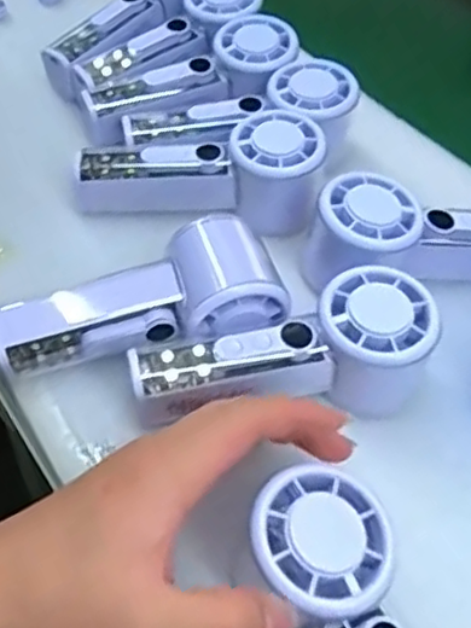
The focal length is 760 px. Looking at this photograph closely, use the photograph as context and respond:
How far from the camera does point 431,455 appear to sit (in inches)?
16.05

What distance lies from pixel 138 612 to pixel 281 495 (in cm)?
7.6

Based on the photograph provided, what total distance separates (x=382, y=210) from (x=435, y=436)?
0.12 m

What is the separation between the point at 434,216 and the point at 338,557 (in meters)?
0.21

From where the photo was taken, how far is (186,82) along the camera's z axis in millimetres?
506

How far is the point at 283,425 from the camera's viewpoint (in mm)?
329

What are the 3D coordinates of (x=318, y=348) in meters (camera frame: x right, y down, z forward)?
(0.040, 0.016, 0.386)

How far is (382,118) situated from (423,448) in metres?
0.25

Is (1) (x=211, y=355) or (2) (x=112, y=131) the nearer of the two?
(1) (x=211, y=355)

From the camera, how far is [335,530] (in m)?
0.32

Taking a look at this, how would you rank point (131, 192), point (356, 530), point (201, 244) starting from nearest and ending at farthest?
point (356, 530)
point (201, 244)
point (131, 192)

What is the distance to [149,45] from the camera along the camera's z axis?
0.53 meters

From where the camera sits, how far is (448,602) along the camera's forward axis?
37.9 centimetres

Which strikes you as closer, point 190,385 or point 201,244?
point 190,385

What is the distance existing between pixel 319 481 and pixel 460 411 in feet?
0.40

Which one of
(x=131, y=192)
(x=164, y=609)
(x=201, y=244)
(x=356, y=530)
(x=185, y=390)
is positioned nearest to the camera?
(x=164, y=609)

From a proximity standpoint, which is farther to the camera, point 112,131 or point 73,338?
point 112,131

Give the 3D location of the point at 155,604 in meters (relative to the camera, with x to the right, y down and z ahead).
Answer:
(-0.029, 0.102, 0.285)

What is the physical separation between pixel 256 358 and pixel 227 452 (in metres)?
0.07

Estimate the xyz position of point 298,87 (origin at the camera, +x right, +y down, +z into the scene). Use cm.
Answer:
(4.2, -14.8, 48.9)

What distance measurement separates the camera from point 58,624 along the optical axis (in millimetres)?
290

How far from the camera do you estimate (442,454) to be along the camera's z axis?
0.41 metres

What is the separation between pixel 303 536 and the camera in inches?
12.54
